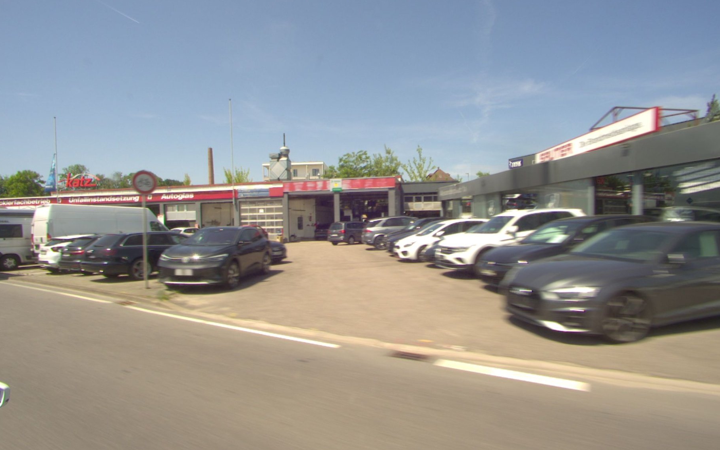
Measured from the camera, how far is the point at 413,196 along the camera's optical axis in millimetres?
36487

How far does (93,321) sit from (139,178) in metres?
4.27

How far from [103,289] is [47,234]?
377 inches

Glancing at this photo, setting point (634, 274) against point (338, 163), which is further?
point (338, 163)

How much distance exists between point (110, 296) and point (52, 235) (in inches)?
386

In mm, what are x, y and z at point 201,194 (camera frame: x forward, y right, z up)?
(35129, -14365, 2617)

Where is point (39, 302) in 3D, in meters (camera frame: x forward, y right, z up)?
(8.64, -7.22, -1.66)

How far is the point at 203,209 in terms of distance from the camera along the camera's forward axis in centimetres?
4182

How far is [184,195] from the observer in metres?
35.5

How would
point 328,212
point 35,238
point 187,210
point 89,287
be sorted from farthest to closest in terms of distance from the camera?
point 328,212 → point 187,210 → point 35,238 → point 89,287

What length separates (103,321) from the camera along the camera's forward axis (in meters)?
6.87

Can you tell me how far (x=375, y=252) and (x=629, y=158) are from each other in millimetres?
12135

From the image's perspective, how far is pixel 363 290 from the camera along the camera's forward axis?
9353 mm

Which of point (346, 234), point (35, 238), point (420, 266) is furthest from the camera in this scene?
point (346, 234)

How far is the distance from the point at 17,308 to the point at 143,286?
269 cm

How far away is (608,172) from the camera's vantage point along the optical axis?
37.4 ft

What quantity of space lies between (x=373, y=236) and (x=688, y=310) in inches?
664

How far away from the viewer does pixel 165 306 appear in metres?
8.13

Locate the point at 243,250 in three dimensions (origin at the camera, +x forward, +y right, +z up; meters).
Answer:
(10.98, -3.30, -0.68)

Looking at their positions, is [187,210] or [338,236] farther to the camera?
[187,210]

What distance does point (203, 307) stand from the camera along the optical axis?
8.02 m

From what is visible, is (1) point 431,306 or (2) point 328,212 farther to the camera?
(2) point 328,212

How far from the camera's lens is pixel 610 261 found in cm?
558
